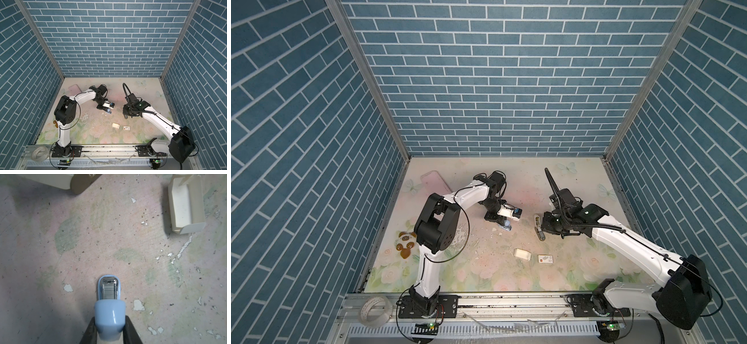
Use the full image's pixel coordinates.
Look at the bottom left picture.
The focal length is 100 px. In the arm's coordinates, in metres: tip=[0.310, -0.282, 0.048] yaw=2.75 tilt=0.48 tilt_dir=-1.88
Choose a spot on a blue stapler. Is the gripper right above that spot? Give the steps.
Blue stapler: pixel (109, 309)
Where the gripper would land: (108, 320)
Offset right in the image ≈ 0.001 m
Offset up in the image ≈ 0.016 m
Image right, in the arm's axes = (cos(yaw), sin(yaw)) = (cos(2.75), sin(2.75)) = (-0.924, 0.382)
Image up, in the arm's axes = (-sin(yaw), cos(yaw)) = (-0.382, -0.924)
Move = offset right × image right + offset up × image up = 0.001 × (-0.924, 0.382) + 0.016 × (-0.382, -0.924) = (-0.007, -0.014) m
Goal = tip + move = (0.310, -0.282) + (-0.007, -0.014) = (0.303, -0.296) m
Distance to move = √((-0.007)² + (-0.014)²) = 0.016 m
Lined up (within 0.02 m)? 0.016 < 0.02, so yes
